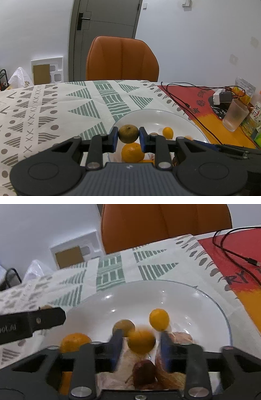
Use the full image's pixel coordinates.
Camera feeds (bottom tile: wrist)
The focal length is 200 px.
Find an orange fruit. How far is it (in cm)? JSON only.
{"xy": [141, 340], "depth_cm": 12.8}
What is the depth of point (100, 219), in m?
1.571
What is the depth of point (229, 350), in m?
0.083
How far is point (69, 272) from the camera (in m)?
0.470
